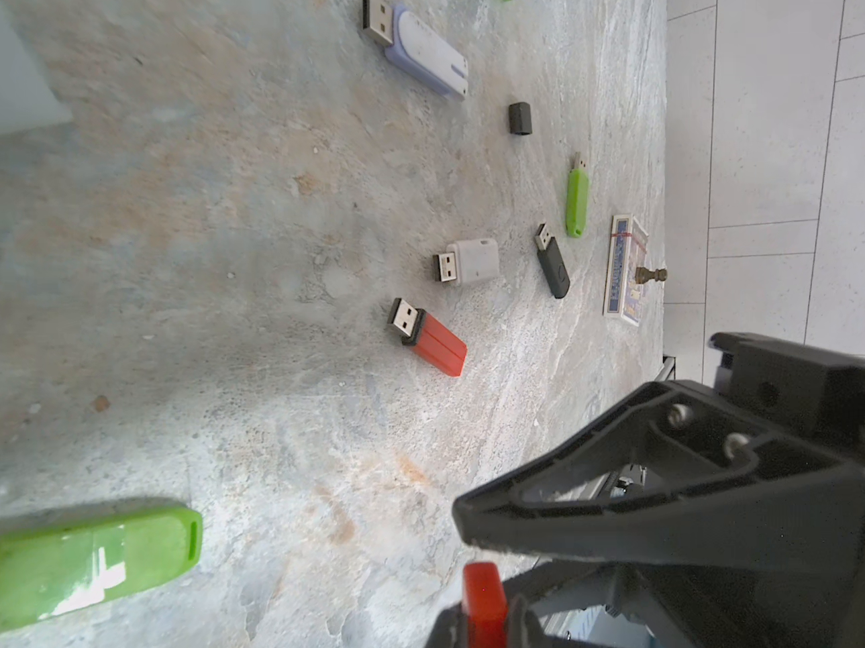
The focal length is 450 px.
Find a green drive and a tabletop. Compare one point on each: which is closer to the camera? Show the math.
Green drive: at (74, 575), depth ≈ 10.1 cm
Tabletop: at (214, 310), depth ≈ 12.9 cm
Depths: 10.1 < 12.9
Closer: green drive
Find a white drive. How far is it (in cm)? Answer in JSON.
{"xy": [469, 263], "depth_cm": 22.2}
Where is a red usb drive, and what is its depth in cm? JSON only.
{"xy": [431, 338], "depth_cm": 20.1}
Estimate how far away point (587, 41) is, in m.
0.330
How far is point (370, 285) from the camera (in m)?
0.178
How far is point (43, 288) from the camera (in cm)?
9.9
